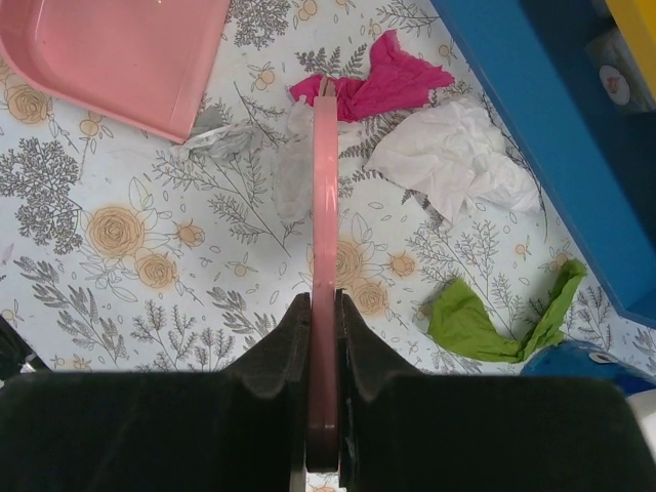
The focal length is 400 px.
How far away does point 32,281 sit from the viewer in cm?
30.2

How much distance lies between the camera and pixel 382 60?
0.306 m

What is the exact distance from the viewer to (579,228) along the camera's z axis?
342 mm

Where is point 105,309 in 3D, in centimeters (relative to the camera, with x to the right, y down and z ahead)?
(-17.5, 4.6, 31.3)

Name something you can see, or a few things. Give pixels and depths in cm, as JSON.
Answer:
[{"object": "thin pink brush", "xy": [324, 205], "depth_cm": 15.1}]

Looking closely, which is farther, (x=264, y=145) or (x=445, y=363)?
(x=445, y=363)

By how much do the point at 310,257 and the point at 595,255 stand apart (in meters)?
0.249

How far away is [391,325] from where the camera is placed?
0.345m

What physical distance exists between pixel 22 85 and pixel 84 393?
0.340 m

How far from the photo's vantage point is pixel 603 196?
0.338 m

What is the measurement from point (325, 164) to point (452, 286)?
0.222 meters

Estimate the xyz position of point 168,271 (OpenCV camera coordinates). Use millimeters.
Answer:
(-125, 16, 314)

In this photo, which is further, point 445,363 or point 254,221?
point 445,363

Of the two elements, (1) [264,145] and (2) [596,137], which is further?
(2) [596,137]

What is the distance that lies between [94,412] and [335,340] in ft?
0.240

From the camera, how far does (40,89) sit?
10.71 inches

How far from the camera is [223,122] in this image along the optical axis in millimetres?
302

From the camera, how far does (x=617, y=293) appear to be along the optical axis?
1.168 feet
